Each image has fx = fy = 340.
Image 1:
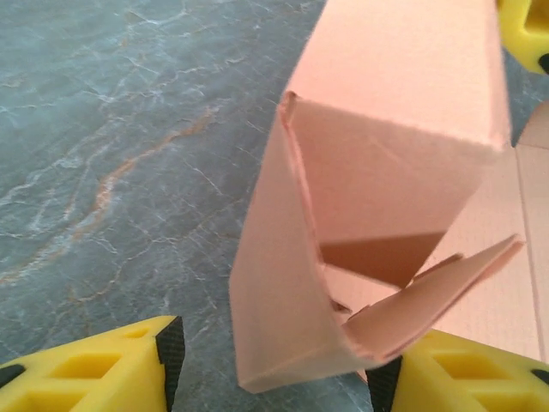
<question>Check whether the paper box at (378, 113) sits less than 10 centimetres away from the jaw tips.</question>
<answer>Yes.</answer>
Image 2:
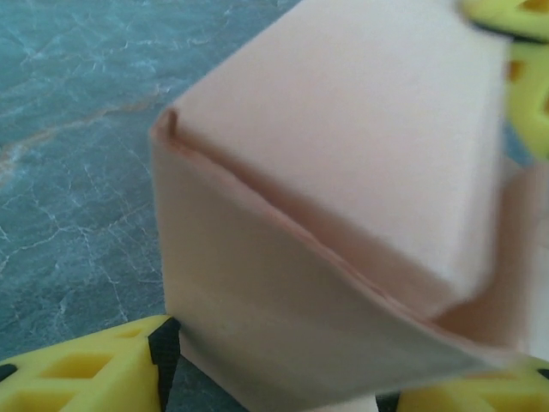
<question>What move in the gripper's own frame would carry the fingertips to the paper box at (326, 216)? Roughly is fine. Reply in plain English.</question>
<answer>Approximately 1 centimetre right, 5 centimetres up and 3 centimetres back.</answer>
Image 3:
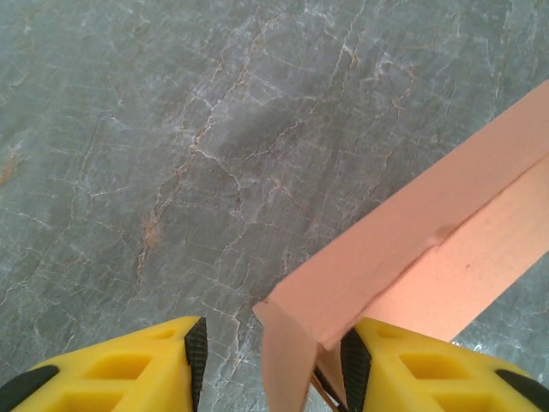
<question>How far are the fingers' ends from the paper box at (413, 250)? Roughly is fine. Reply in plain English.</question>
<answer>Distance is 4 centimetres.</answer>
